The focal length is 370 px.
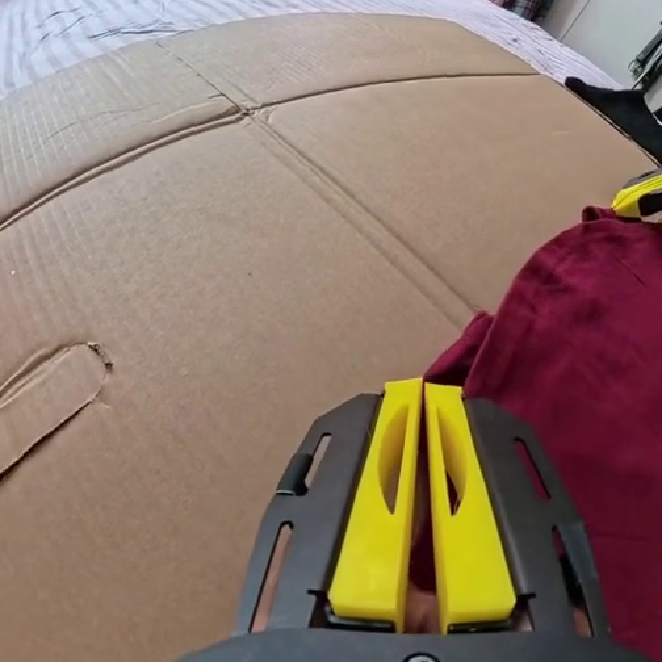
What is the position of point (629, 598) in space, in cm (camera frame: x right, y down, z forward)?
(32.0, 29.2, 24.3)

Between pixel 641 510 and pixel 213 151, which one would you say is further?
pixel 213 151

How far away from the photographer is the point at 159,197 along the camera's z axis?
44.4 cm

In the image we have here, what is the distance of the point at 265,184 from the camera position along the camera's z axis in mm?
476

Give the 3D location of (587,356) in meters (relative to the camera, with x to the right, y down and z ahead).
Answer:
(0.314, 0.023, 0.383)

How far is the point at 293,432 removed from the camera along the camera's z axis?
33.0 cm

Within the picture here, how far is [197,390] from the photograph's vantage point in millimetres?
338

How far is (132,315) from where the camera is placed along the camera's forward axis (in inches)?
14.33

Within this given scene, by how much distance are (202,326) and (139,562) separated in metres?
0.225

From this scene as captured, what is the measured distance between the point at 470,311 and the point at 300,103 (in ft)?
1.529

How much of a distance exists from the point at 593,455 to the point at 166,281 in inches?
20.02

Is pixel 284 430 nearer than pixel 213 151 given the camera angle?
Yes

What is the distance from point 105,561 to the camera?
25.2 centimetres

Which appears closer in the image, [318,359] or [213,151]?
[318,359]

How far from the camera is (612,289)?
455mm

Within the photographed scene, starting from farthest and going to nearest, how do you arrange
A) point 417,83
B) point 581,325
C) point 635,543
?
point 417,83 > point 581,325 > point 635,543

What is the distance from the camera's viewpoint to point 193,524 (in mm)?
280

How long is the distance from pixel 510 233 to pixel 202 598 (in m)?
0.592

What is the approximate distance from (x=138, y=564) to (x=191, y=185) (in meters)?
0.425

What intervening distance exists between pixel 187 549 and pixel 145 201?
1.295 ft

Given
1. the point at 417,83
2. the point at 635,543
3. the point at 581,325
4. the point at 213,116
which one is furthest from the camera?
the point at 417,83

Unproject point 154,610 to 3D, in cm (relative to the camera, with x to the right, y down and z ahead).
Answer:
(-16.2, 21.9, 23.9)

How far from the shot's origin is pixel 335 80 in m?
0.652
